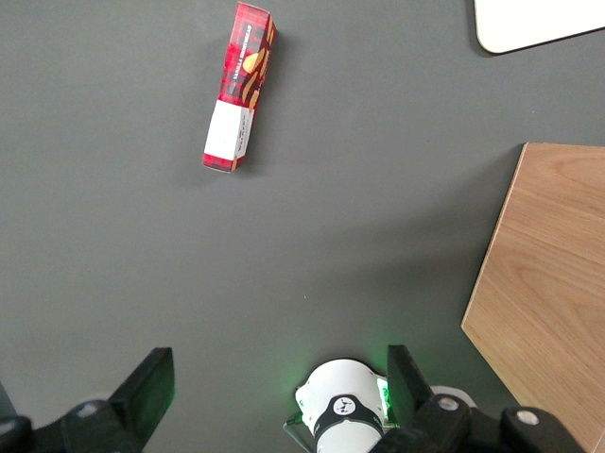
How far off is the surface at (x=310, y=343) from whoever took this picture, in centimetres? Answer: Roughly 70.9 centimetres.
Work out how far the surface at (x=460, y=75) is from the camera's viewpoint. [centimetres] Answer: Roughly 56.9 centimetres.
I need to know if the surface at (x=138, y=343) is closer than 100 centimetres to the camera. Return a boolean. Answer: True
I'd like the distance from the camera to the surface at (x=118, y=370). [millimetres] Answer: Roughly 726 millimetres.
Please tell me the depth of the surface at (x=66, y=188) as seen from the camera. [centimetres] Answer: Roughly 61.5 centimetres.
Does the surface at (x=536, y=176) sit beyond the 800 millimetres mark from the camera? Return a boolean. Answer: False
